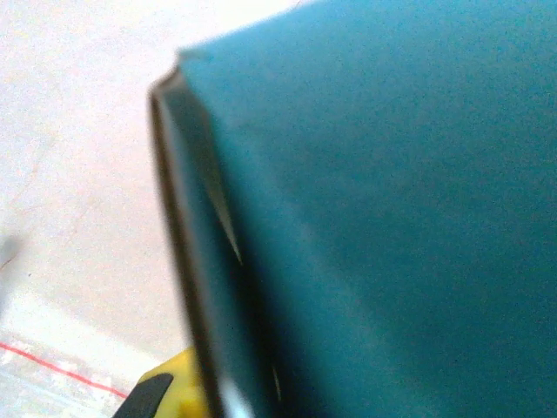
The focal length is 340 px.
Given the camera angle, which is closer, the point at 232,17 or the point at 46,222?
the point at 46,222

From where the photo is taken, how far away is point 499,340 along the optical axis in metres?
0.127

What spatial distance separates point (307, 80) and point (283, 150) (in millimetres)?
53

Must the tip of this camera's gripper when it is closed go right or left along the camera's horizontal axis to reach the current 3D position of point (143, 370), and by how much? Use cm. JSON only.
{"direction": "left", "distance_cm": 5.4}

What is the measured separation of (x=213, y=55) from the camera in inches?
8.52

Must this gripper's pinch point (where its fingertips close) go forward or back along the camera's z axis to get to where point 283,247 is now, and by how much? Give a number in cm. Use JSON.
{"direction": "forward", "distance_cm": 5.7}

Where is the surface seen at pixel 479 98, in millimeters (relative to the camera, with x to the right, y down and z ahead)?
(109, -60, 184)

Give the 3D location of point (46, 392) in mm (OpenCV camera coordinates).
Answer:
(-89, 70, 129)

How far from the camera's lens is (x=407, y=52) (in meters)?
0.206

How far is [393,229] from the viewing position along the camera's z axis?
0.153 meters

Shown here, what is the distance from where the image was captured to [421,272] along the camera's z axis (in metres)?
0.142

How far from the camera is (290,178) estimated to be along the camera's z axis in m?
0.169

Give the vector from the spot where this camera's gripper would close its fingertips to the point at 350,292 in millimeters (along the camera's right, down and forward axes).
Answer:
(27, -1, 45)

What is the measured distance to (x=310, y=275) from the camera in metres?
0.144

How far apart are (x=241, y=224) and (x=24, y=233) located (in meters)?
0.104

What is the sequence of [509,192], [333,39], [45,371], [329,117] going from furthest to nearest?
[333,39], [329,117], [509,192], [45,371]

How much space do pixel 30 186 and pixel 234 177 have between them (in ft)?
0.348

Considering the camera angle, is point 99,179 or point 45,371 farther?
point 99,179

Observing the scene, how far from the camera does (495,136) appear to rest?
0.171 m

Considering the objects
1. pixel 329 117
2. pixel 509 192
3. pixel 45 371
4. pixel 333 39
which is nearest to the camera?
pixel 45 371

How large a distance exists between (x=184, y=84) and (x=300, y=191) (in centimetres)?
10.2

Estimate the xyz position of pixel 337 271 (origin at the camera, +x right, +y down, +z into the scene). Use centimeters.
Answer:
(2.4, 2.6, 14.4)

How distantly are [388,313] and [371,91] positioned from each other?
0.123 m

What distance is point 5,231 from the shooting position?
0.163 metres

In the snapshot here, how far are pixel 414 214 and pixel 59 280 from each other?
6.36 inches

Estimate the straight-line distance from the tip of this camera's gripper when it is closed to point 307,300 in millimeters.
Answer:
45

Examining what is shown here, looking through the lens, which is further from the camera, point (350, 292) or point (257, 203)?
point (257, 203)
